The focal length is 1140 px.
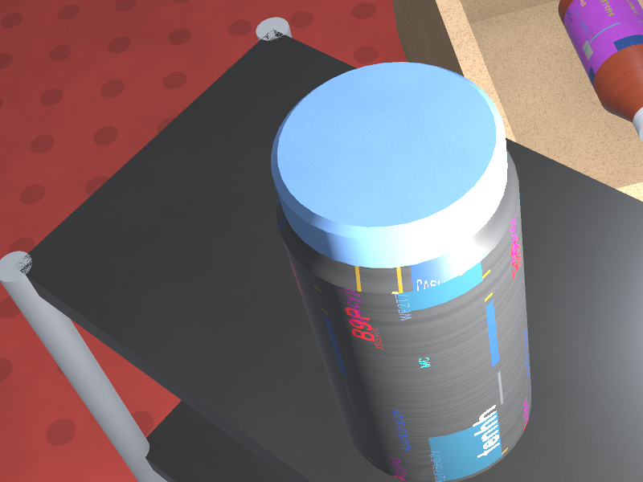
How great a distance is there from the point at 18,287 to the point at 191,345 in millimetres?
82

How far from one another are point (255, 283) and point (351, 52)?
1.872 feet

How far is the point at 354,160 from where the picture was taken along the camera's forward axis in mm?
268

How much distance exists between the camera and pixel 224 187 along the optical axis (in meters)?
0.446

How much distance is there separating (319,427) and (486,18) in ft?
2.096

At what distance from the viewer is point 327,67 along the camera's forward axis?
1.567 ft

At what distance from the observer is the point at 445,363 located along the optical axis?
0.966ft

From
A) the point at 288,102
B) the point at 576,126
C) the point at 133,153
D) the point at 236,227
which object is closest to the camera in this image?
the point at 236,227

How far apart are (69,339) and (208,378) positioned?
0.105 m

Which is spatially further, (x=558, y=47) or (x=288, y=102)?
(x=558, y=47)

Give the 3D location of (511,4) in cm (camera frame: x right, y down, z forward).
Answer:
(15.7, -19.6, 94.0)

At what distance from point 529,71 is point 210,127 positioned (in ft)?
1.612

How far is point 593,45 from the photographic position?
84.2 cm

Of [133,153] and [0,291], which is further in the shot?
[133,153]

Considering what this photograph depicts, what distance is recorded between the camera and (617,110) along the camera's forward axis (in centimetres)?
82.7

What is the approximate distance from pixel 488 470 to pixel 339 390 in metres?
0.061

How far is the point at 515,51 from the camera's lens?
919 millimetres

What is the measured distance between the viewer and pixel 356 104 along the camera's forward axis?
11.00 inches

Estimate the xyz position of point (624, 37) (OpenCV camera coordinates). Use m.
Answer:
(0.221, -0.148, 0.827)

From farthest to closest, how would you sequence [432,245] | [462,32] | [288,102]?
[462,32] → [288,102] → [432,245]

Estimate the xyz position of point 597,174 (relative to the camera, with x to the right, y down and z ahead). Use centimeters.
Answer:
(20.1, -4.8, 82.8)

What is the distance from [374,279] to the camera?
26.8 centimetres

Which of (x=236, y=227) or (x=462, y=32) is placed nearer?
(x=236, y=227)
